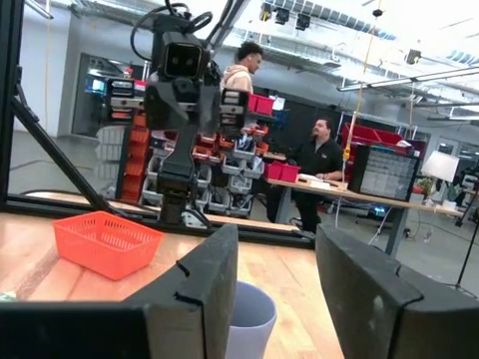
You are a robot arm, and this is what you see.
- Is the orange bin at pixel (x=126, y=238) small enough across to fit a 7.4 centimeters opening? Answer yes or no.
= no
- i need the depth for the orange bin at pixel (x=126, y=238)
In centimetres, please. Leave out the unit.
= 58.1
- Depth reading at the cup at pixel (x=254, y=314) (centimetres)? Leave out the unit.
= 34.7
